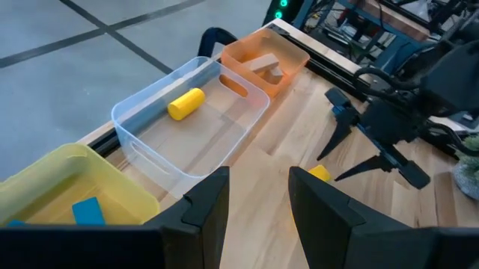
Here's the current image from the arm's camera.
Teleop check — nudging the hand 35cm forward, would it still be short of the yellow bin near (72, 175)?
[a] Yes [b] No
b
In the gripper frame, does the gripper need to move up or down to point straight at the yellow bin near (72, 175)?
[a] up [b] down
b
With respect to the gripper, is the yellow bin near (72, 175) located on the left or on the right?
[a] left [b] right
a
